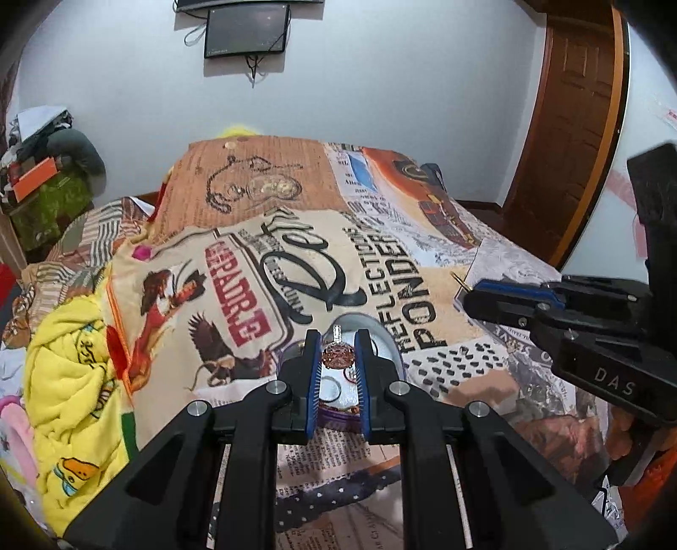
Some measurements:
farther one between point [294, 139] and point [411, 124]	Point [411, 124]
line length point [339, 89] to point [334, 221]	118 centimetres
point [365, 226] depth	41 centimetres
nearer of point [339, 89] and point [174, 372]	Point [174, 372]
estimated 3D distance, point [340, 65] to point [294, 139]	78 centimetres
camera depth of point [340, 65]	105 centimetres
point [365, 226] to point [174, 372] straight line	34 centimetres
